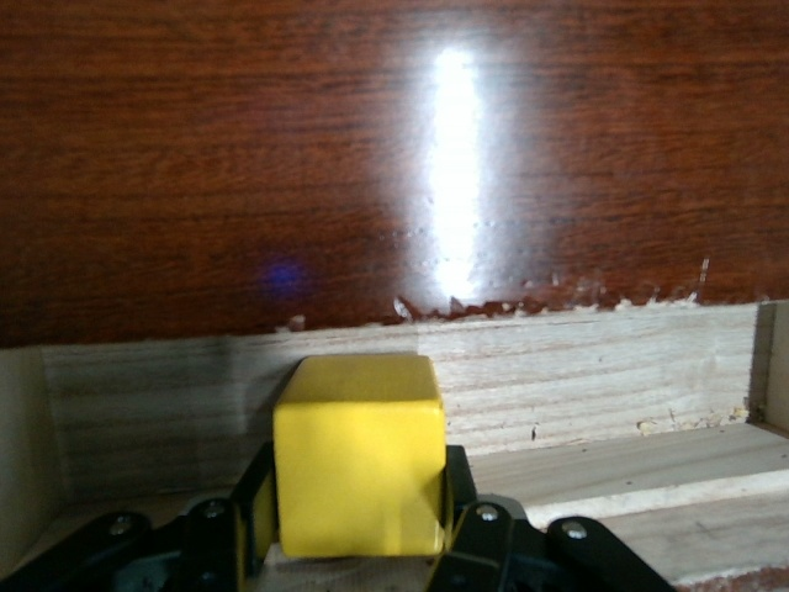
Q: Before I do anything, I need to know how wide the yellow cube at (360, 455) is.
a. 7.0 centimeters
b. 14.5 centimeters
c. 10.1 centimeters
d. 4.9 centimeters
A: d
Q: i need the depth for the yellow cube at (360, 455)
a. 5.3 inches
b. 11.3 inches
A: a
